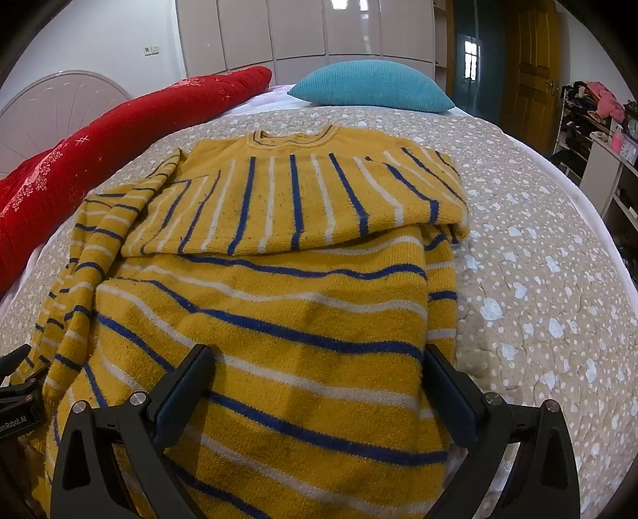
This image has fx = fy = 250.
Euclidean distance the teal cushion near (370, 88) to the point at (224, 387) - 68cm
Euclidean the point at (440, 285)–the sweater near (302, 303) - 8cm
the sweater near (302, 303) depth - 11cm
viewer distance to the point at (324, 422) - 8cm
